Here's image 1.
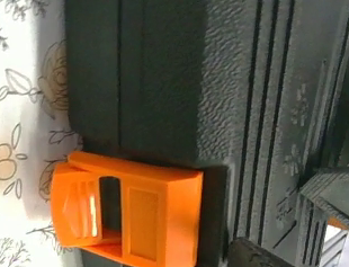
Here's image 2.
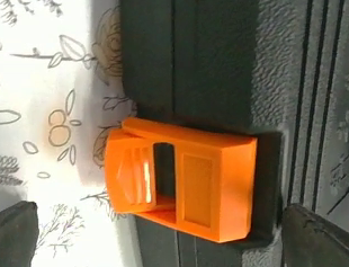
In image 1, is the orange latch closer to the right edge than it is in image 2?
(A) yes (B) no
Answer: (B)
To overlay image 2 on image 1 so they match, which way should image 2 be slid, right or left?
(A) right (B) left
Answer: (B)
